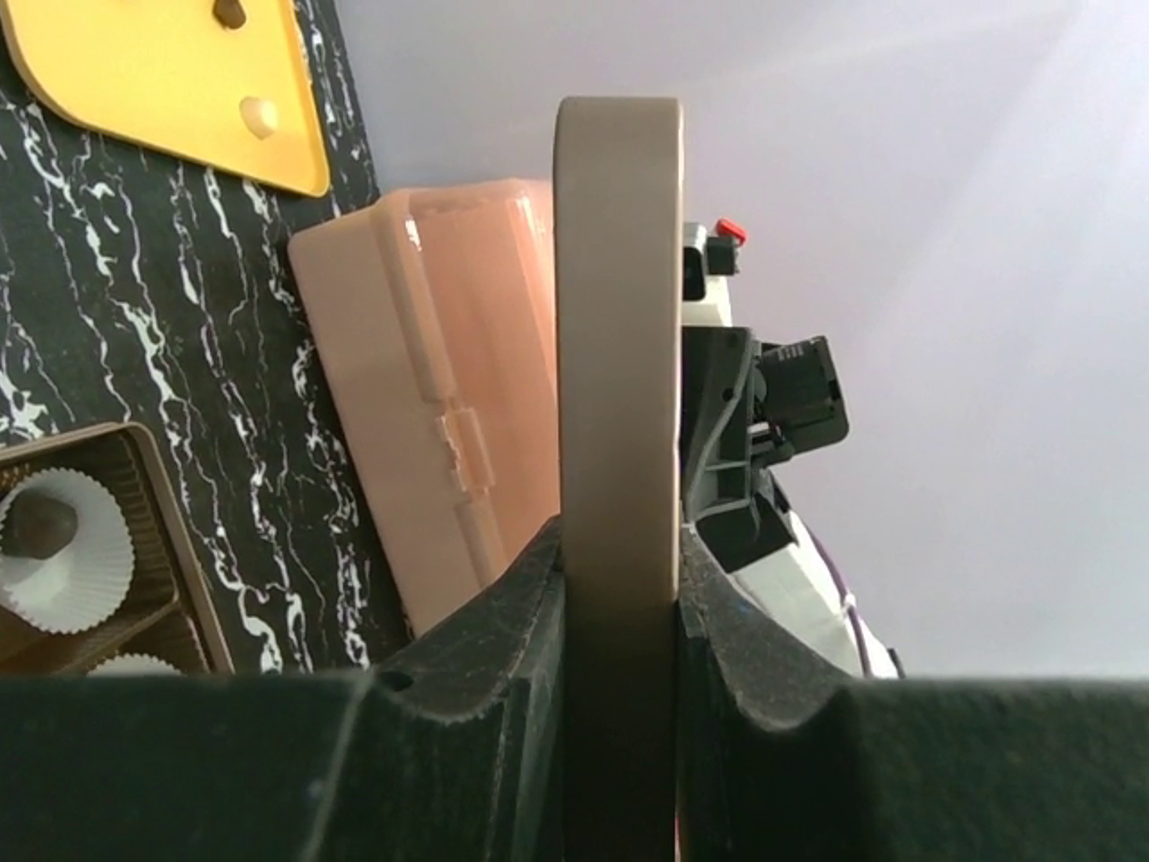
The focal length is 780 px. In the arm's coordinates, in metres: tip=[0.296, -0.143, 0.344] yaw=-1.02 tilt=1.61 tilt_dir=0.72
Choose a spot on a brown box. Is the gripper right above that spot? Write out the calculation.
Brown box: pixel (162, 624)
Where the gripper would land: left of the image
Error right in the image ~ 0.155 m
Error up in the image ~ 0.140 m
Image right, in the arm's axes = (cos(yaw), sin(yaw)) = (cos(-1.02), sin(-1.02)) = (0.523, -0.852)
Image up, in the arm's axes = (-sin(yaw), cos(yaw)) = (0.852, 0.523)
Move = error right * image right + error up * image up = 0.155 * (0.523, -0.852) + 0.140 * (0.852, 0.523) = (0.200, -0.059) m
New position = tip + move = (0.296, -0.143) + (0.200, -0.059) = (0.496, -0.202) m
Distance to move = sqrt(0.200**2 + (-0.059)**2) = 0.209 m
Lined up (within 0.02 m)? 0.209 >= 0.02, so no
